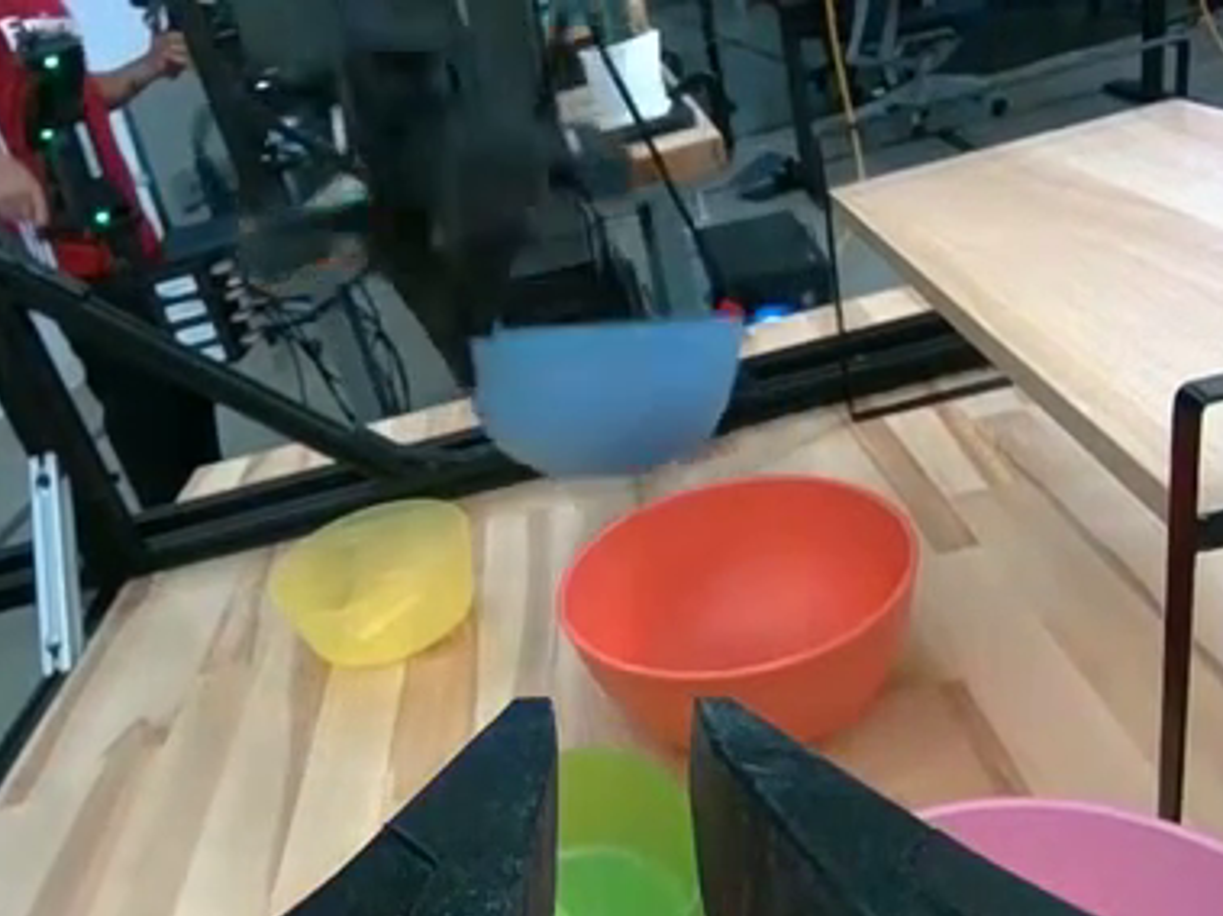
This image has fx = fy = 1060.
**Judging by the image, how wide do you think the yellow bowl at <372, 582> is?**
My estimate is 10.7 centimeters.

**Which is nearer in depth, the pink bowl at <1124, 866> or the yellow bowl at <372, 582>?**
That would be the pink bowl.

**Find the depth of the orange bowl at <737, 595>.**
Maybe 50.2 centimeters.

